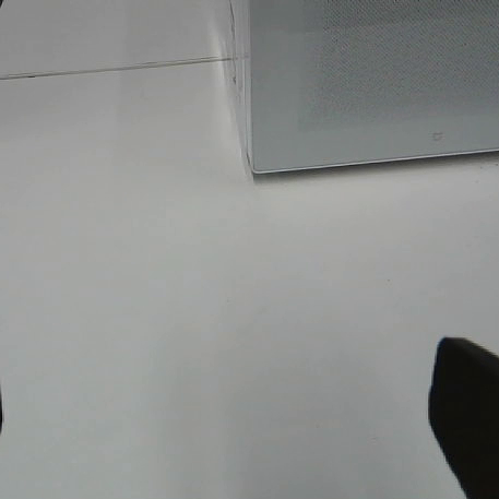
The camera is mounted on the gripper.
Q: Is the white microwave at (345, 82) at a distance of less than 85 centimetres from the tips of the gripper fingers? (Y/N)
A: Y
